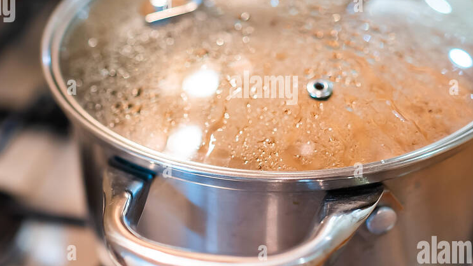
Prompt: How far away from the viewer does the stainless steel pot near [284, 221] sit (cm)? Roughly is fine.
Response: 46 centimetres

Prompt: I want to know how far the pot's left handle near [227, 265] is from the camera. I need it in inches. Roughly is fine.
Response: 17 inches

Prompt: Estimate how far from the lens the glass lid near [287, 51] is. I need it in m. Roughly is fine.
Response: 0.51 metres

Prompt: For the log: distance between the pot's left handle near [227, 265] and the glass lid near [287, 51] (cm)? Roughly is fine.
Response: 13 centimetres

